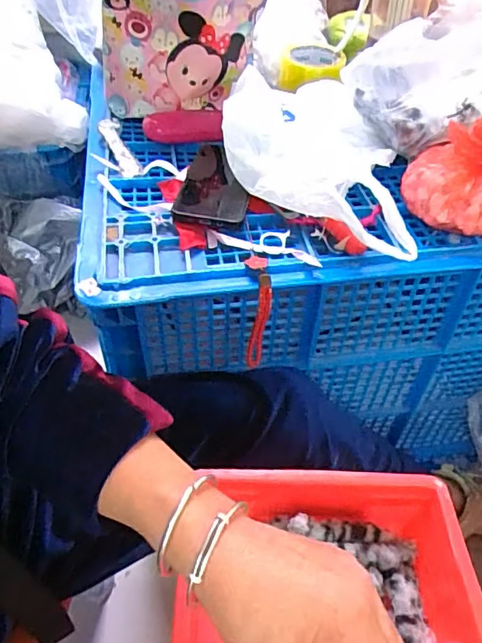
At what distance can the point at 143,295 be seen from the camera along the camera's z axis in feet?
1.615

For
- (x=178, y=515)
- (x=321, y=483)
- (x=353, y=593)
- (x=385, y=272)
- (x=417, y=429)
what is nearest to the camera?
(x=353, y=593)

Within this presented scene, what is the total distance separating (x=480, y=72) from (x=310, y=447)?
17.62 inches

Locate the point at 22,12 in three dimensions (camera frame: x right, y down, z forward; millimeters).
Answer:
(-408, -577, 935)

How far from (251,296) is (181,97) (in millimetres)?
317

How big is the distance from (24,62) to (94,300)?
0.656 m

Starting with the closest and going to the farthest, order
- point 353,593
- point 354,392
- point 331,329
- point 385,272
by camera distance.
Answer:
point 353,593 < point 385,272 < point 331,329 < point 354,392

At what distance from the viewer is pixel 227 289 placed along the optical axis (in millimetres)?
502

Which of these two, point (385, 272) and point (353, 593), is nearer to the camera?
point (353, 593)

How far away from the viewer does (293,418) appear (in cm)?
57.7

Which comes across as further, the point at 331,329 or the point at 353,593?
the point at 331,329

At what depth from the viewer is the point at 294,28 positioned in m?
0.783

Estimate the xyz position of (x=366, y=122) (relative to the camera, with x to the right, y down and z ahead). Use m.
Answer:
(0.155, -0.245, 0.620)

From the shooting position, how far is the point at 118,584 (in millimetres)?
792

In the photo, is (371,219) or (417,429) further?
(417,429)

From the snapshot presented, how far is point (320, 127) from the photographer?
2.009ft

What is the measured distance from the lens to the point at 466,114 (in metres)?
0.566

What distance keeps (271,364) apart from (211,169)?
0.320 meters

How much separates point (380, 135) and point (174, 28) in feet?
0.944

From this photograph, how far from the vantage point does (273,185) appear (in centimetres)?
55.9

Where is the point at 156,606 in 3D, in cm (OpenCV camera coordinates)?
(-12.5, 42.2, 78.1)

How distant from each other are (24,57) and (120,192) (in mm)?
495

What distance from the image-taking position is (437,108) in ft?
1.886
